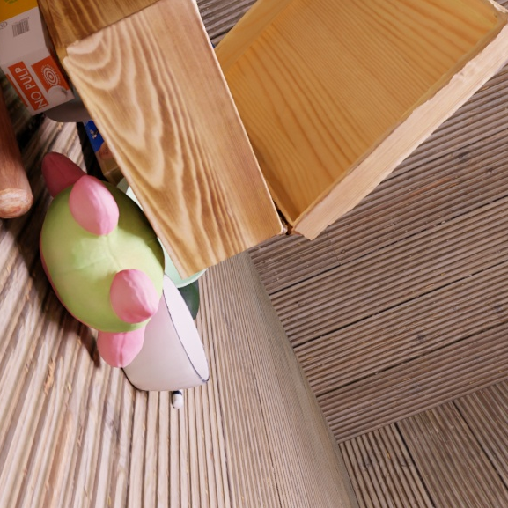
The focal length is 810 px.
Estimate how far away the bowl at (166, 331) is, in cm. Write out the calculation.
Edge pixels: (166, 276), (166, 391)
Actual span ≈ 11.2 cm
Apparent span = 391 − 276 = 115 px
Depth = focal length × actual span / apparent span = 810 × 11.2 / 115 = 78.9 cm
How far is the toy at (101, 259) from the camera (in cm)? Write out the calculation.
Edge pixels: (42, 159), (155, 315)
Actual span ≈ 16.4 cm
Apparent span = √((155 − 42)² + (315 − 159)²) = 193 px
Depth = focal length × actual span / apparent span = 810 × 16.4 / 193 = 68.8 cm
